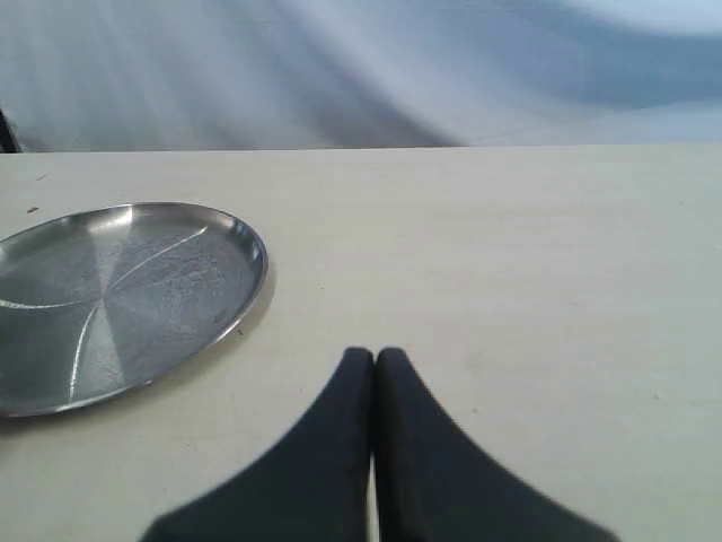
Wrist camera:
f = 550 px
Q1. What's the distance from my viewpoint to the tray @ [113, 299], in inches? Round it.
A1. 17 in or so.

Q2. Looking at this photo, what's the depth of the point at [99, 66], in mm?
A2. Roughly 1101 mm.

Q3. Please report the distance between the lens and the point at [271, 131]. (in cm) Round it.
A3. 115 cm, roughly.

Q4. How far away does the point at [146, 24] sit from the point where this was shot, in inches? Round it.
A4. It's roughly 41 in from the lens.

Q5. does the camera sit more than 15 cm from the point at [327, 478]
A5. No.

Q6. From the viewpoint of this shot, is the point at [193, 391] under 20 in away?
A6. Yes.

